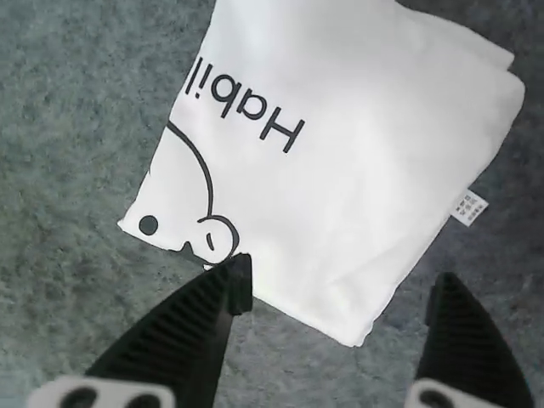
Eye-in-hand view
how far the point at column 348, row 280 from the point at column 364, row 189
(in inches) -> 2.3
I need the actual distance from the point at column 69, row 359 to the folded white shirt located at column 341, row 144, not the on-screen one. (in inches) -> 10.5
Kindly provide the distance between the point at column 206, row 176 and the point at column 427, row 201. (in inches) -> 5.0
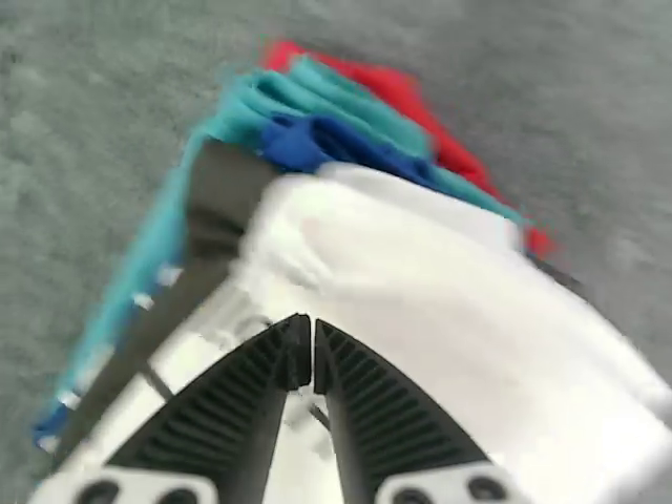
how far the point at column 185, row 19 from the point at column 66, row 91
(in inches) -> 2.0
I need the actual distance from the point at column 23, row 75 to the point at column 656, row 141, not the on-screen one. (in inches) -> 11.2
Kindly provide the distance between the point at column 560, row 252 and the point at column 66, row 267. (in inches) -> 8.9
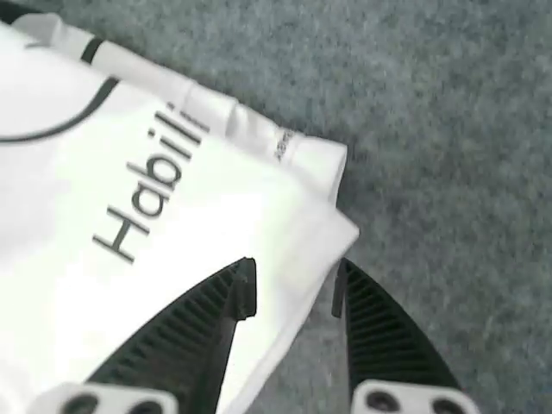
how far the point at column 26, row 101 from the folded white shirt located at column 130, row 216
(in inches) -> 2.5
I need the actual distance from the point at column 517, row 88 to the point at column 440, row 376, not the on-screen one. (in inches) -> 6.1
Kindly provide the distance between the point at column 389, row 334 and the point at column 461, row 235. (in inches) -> 4.5
